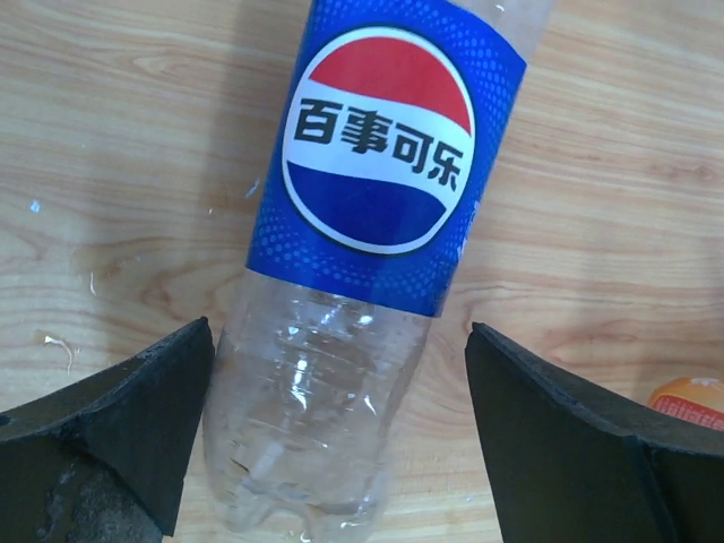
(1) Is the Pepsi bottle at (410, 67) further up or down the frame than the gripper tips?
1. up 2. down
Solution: 1
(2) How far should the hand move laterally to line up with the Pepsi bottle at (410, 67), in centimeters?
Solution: 1.7 centimeters right
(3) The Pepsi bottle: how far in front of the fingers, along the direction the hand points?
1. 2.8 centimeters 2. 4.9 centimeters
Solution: 1
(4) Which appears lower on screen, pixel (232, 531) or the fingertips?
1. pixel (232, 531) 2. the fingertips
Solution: 1
